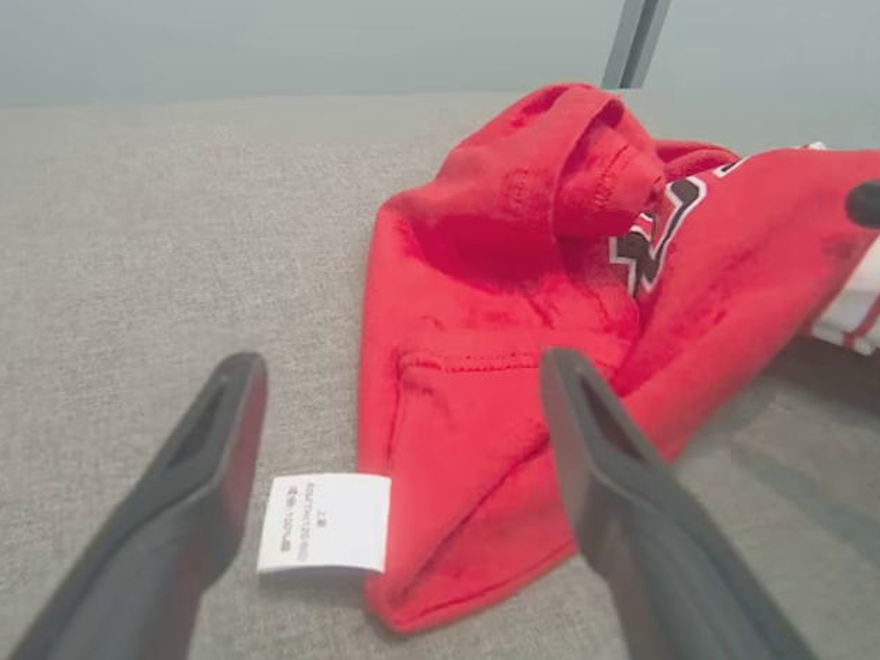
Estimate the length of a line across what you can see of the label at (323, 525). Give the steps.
Physical size ≈ 2.3 cm
Edge pixels: (322, 570), (325, 474)
Size in pixels = √((325 - 322)² + (570 - 474)²) = 96 px
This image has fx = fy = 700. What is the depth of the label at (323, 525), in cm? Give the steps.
Depth = focal length · physical size / size in pixels = 700 · 2.3 / 96 = 16.8 cm
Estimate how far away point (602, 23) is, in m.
0.793
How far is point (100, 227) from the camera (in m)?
0.275
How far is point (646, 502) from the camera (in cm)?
7.3
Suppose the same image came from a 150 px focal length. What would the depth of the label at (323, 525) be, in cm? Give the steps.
Depth = focal length · physical size / size in pixels = 150 · 2.3 / 96 = 3.6 cm
